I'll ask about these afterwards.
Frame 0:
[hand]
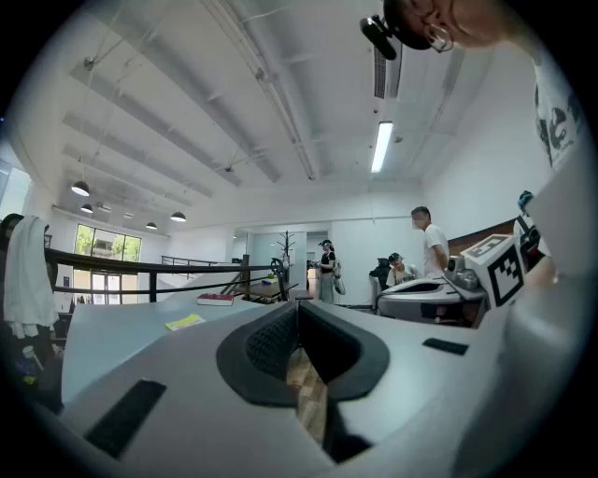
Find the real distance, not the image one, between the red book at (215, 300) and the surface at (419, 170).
4.74 m
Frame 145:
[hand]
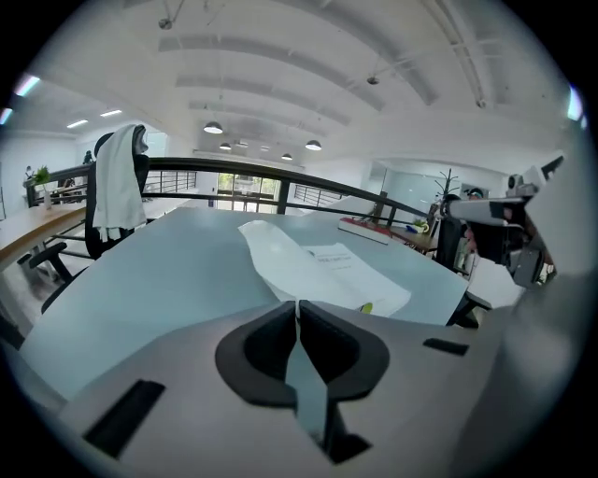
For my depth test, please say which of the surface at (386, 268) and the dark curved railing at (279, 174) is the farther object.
the dark curved railing at (279, 174)
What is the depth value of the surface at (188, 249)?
0.30 m
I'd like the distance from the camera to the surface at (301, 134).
5.09 m
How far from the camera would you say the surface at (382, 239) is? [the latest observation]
0.65 m
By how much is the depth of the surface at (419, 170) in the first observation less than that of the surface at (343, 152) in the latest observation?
1.76 m
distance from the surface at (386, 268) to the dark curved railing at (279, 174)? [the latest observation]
0.81 m
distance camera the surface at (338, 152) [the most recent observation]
4.76 m
